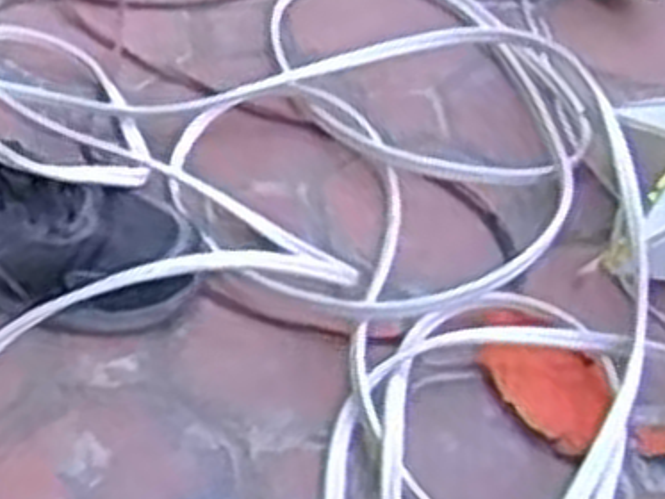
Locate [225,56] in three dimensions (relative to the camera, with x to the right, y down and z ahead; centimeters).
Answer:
(-8.6, -15.5, 114.6)

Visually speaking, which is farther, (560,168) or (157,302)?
(560,168)

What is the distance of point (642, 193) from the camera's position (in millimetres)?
975

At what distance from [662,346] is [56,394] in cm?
38.9

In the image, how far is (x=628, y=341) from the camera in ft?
2.90

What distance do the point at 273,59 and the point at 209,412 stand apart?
36.8 centimetres

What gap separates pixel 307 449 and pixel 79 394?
0.15m

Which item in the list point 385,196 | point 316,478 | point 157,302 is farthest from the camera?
point 385,196

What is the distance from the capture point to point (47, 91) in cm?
106.2

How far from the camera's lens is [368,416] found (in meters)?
0.85

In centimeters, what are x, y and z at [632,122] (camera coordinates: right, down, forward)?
(21.2, -9.0, 101.4)

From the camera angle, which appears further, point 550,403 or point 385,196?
point 385,196

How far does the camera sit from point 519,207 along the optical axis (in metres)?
1.03

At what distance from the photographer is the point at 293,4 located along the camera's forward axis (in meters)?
1.18

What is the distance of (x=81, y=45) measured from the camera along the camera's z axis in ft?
3.70

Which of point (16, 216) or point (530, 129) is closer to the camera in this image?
point (16, 216)

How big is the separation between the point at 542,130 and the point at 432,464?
0.35m

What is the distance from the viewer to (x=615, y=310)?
93.7 cm

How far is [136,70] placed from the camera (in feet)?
3.65

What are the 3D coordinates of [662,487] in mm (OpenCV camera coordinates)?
(199, 144, 861)

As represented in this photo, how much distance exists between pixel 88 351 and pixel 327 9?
421 millimetres

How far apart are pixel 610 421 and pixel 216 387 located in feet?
0.80

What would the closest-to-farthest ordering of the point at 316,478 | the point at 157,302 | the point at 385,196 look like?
the point at 316,478
the point at 157,302
the point at 385,196
